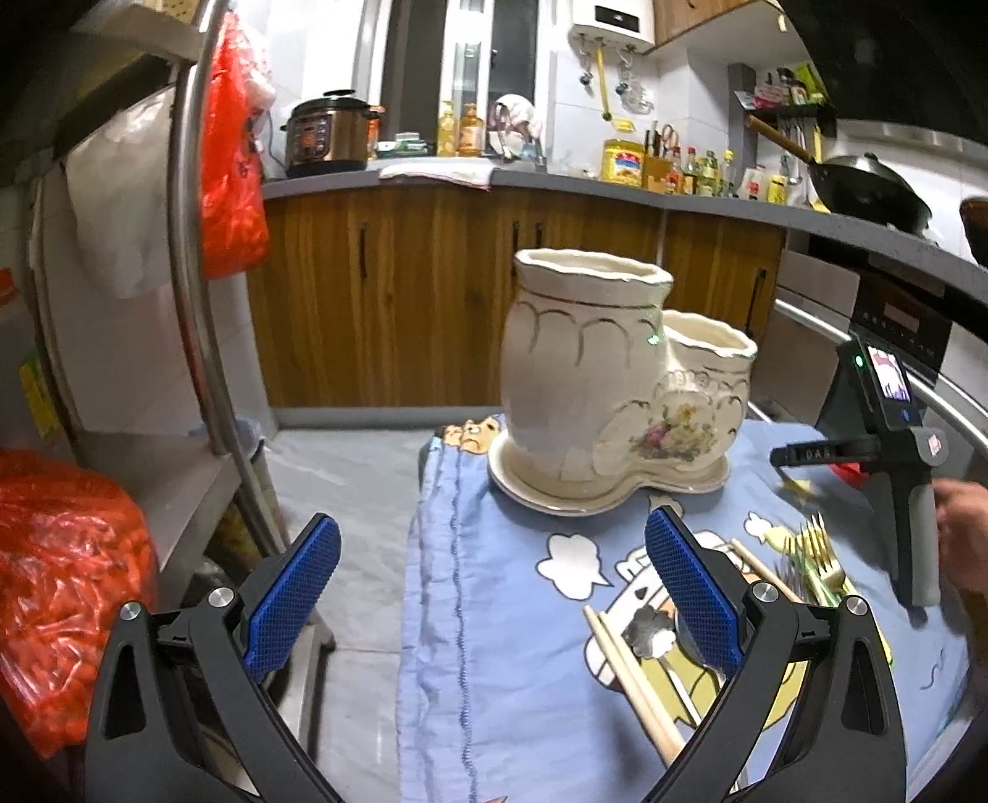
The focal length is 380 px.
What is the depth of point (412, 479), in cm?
102.4
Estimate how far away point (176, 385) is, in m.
0.604
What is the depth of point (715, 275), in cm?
74.7
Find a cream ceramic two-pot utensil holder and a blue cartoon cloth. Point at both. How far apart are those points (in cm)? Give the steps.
Cream ceramic two-pot utensil holder: at (585, 349), depth ≈ 17.0 cm
Blue cartoon cloth: at (509, 703), depth ≈ 12.6 cm
Difference across the image ≈ 15.7 cm
Depth difference = 17.0 - 12.6 = 4.4 cm
Total distance = sqrt(difference across the image^2 + depth difference^2) = sqrt(15.7^2 + 4.4^2) = 16.3 cm
